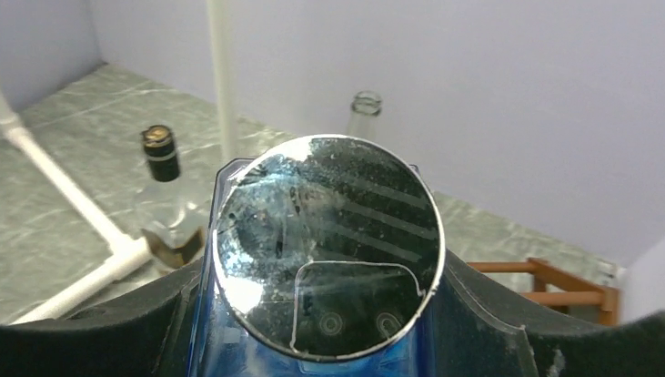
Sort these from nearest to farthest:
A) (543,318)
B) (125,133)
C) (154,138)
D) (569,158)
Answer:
(543,318) < (154,138) < (569,158) < (125,133)

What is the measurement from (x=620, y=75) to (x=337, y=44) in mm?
426

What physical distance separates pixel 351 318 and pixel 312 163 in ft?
0.128

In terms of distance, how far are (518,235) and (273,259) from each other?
2.362 ft

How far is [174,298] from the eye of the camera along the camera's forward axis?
0.086m

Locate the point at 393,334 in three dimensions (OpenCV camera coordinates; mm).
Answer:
(13, 32, 86)

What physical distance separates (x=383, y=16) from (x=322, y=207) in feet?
1.926

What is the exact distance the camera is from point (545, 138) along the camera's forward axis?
2.026 feet

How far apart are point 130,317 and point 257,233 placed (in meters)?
0.033

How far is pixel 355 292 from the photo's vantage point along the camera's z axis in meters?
0.090

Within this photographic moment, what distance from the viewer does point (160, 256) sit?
0.467m

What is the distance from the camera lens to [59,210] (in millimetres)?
633

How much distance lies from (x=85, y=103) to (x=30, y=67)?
0.114 m

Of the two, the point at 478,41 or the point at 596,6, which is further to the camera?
the point at 478,41

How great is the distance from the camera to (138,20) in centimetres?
81.9

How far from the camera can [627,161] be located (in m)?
0.582

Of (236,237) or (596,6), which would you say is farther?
(596,6)

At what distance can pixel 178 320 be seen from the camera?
8.5 cm

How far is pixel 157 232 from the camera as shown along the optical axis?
0.428 metres

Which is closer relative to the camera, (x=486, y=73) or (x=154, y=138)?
(x=154, y=138)

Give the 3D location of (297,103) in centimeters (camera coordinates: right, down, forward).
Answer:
(-6.9, -16.8, 78.5)

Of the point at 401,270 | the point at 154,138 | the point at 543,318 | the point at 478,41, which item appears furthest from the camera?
the point at 478,41

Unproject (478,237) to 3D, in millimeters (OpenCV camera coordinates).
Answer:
(265, 88, 700)
